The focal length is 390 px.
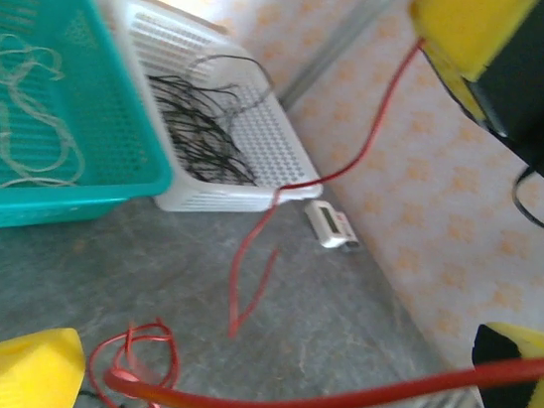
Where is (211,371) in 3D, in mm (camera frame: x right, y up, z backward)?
(-65, -183, -426)

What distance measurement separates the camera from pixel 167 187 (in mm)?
393

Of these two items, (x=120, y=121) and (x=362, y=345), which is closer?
(x=120, y=121)

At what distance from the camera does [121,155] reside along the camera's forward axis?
437 millimetres

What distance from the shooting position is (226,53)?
702mm

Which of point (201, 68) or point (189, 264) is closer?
point (189, 264)

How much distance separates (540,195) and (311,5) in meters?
0.550

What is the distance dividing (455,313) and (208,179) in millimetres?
538

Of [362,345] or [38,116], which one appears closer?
[38,116]

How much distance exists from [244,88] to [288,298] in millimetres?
377

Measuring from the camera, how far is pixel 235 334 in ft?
1.555

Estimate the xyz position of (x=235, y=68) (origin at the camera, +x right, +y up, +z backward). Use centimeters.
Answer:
(-6.6, 24.9, -71.0)

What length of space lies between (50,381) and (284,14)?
79.3 cm

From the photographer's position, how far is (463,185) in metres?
0.734

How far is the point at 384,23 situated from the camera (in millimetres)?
819

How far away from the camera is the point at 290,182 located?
0.621 metres

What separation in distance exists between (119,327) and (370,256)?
0.532 meters

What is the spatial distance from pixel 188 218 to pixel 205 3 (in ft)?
1.262

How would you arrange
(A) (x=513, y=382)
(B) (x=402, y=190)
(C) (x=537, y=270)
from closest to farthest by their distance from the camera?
(A) (x=513, y=382)
(C) (x=537, y=270)
(B) (x=402, y=190)

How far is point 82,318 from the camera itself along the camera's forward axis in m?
0.373

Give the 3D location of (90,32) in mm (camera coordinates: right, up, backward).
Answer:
(-225, 213, -480)

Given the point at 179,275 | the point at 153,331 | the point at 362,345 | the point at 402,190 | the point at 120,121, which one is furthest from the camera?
the point at 402,190

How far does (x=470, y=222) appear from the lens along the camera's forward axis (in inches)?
28.69
